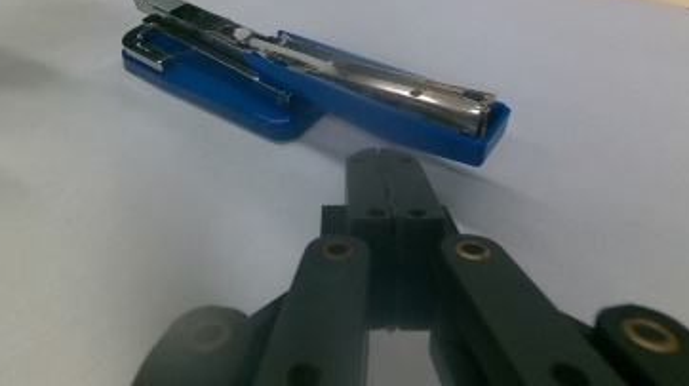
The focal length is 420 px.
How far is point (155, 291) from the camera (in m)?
0.14
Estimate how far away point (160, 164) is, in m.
0.18
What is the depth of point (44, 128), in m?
0.21
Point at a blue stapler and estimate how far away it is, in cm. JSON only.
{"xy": [273, 80], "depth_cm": 18.5}
